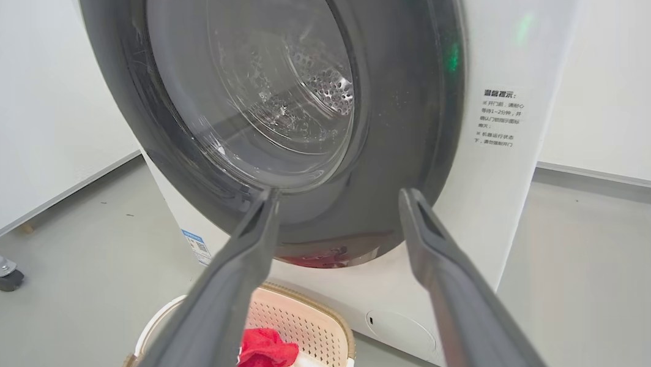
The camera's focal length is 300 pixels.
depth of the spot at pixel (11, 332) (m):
0.606
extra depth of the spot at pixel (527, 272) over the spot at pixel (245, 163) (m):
0.208
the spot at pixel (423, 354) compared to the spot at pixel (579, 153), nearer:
spot at pixel (423, 354)
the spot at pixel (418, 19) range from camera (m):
0.177
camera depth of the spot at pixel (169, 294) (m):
0.661
